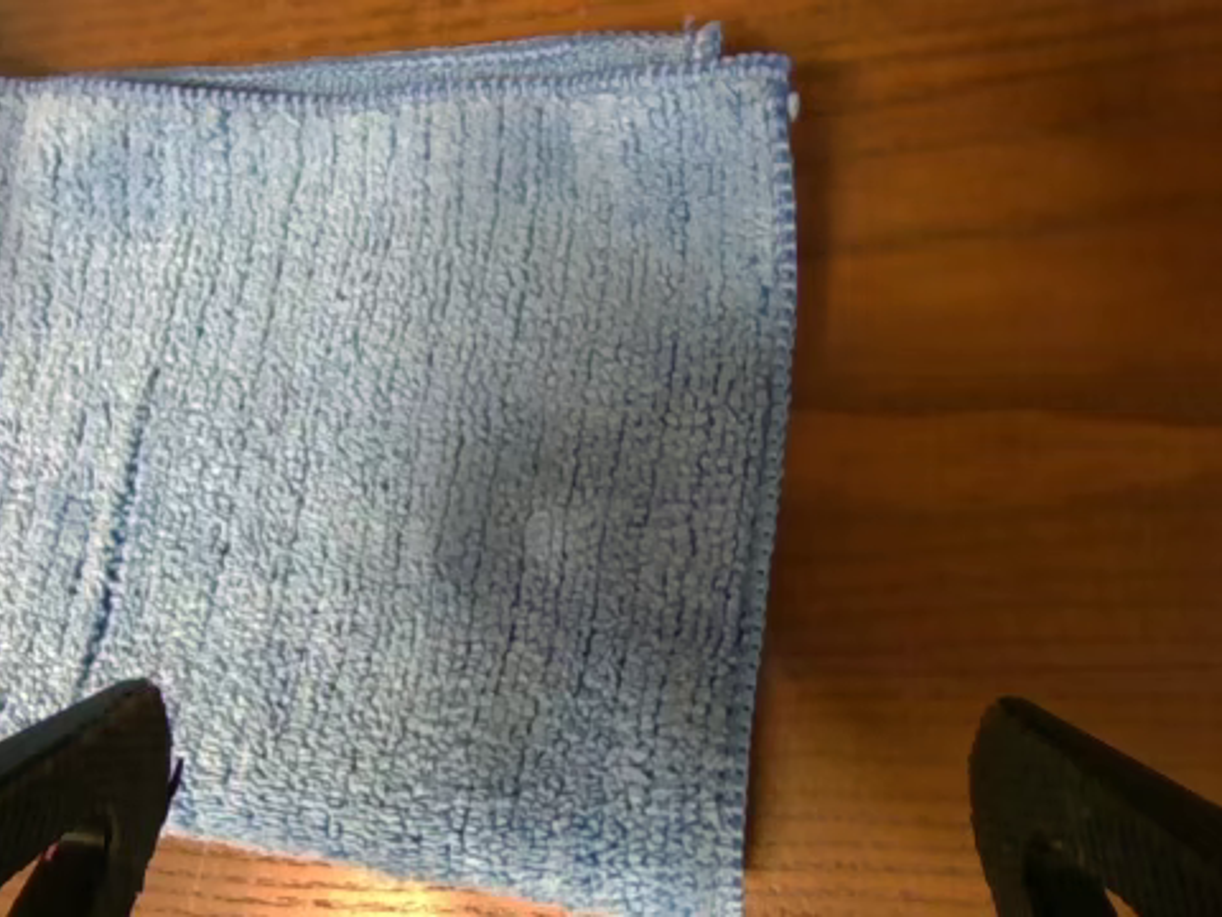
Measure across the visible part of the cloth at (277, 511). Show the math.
Real span ≈ 16.2 cm
Endpoints: (277, 67), (277, 849)
Apparent span = 849 - 67 = 782 px
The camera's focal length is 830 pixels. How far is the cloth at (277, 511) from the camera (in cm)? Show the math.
Distance from the camera = focal length * real span / apparent span = 830 * 16.2 / 782 = 17.2 cm
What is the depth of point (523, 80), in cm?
16.2
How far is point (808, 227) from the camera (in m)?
0.15
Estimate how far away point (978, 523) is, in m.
0.14
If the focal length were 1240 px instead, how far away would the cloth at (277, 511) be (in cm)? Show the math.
Distance from the camera = focal length * real span / apparent span = 1240 * 16.2 / 782 = 25.7 cm
